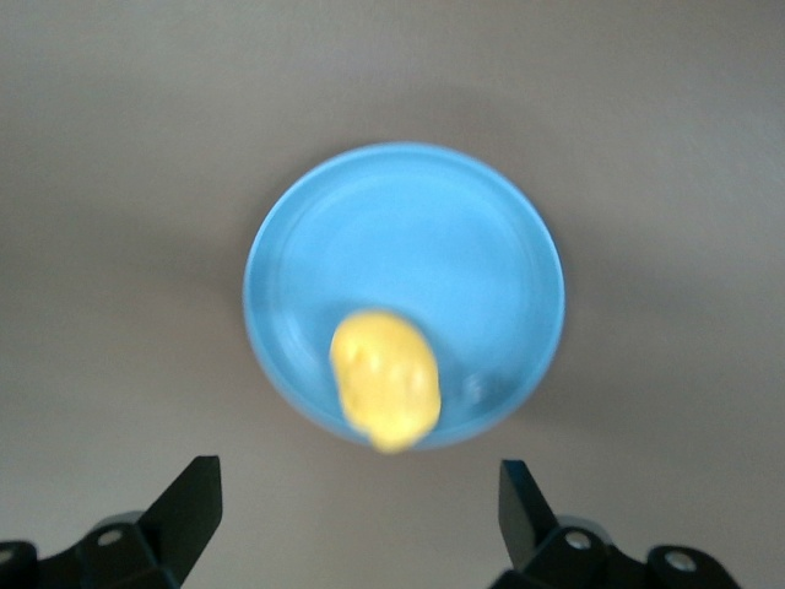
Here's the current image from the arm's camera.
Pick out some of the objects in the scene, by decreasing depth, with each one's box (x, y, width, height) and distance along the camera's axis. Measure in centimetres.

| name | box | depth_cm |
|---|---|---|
| blue plate | [243, 144, 322, 304] | 29.4 |
| yellow lemon | [330, 310, 110, 143] | 28.7 |

